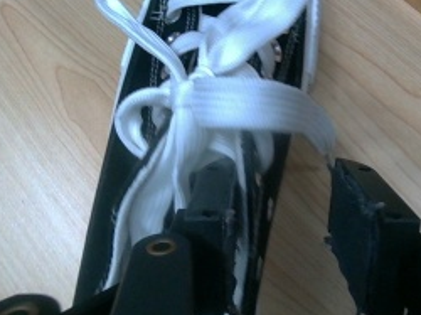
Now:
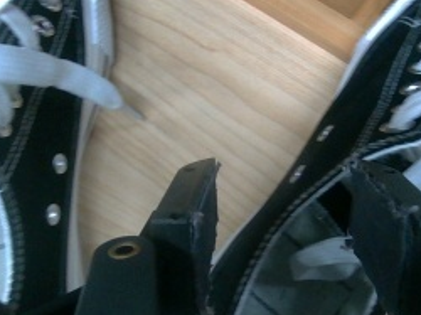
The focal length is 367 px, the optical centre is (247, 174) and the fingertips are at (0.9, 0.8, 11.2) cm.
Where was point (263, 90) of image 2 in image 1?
out of view
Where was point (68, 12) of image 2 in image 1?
[293, 36]
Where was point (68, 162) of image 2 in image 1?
[273, 208]
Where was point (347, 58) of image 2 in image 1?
out of view
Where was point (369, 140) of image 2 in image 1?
out of view
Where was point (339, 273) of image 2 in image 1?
out of view
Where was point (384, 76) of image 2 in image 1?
out of view
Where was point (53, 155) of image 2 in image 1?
[267, 200]
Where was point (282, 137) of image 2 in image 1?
out of view
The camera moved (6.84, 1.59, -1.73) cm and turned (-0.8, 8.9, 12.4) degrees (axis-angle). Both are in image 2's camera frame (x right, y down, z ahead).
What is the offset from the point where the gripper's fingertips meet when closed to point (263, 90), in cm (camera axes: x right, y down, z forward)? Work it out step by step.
In image 1: out of view, so can't triangulate
Depth by eye ≈ 21.3 cm
Right of the camera = (x - centre x) · depth / focal length = (263 - 247) · 21.3 / 367 = 0.9 cm
Down from the camera = (y - centre y) · depth / focal length = (90 - 174) · 21.3 / 367 = -4.9 cm
From the fingertips = (right, down, depth) - fingertips = (0.9, -4.9, 21.3) - (0.9, 0.8, 11.2) = (0.0, -5.7, 10.1) cm
Between the fingers? no
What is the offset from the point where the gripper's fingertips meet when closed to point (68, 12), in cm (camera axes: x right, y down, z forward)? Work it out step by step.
In image 1: (293, 36)
Lens distortion: small
Corrected for the turn = (293, 36) rotated by (0.8, -8.9, -12.4) degrees = (205, 30)
Parallax in x = 205 - 68 = 137 px
Pixels from centre = 205 - 247 = -42 px
Depth = (focal length · move right - pixels from centre · move ahead) / parallax = (367 · 6.84 - (-42) · (-1.73)) / 137 = (2510.28 - 72.66) / 137 = 2437.62 / 137 = 17.8 cm
Right of the camera = (x - centre x) · depth / focal length = (68 - 247) · 17.8 / 367 = -8.7 cm
Down from the camera = (y - centre y) · depth / focal length = (12 - 174) · 17.8 / 367 = -7.9 cm
From the fingertips = (right, down, depth) - fingertips = (-8.7, -7.9, 17.8) - (0.9, 0.8, 11.2) = (-9.6, -8.7, 6.6) cm
Between the fingers? no
